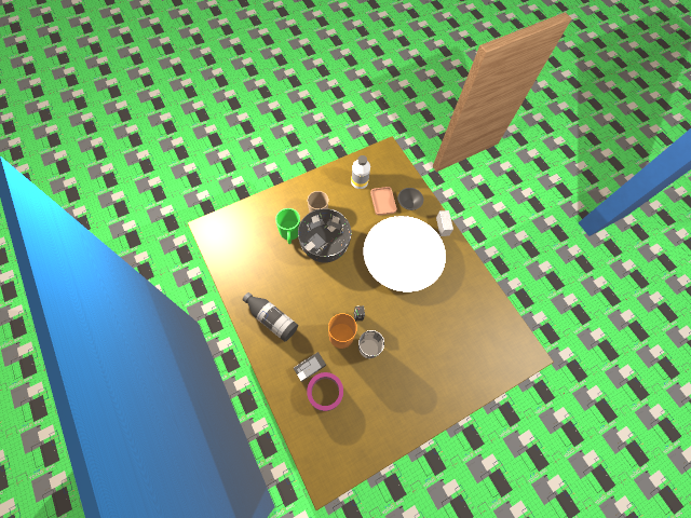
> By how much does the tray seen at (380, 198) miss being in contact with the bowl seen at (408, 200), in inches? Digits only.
0.7
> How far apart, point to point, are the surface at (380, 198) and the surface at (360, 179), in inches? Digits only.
3.9
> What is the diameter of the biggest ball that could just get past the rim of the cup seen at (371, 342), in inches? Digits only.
2.7
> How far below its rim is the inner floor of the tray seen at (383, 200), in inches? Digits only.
0.3
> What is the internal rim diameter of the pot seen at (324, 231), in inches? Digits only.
6.3
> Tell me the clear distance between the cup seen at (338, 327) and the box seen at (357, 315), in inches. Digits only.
0.8
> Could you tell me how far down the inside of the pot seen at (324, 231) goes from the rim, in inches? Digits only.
3.2
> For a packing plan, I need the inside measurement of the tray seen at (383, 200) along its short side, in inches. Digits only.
2.6
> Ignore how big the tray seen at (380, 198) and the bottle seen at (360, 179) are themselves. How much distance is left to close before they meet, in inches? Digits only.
1.0
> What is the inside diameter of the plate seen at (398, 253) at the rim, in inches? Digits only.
10.2
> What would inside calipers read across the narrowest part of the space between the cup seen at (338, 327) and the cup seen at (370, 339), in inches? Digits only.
0.6
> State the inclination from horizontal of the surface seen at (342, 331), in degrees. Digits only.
1
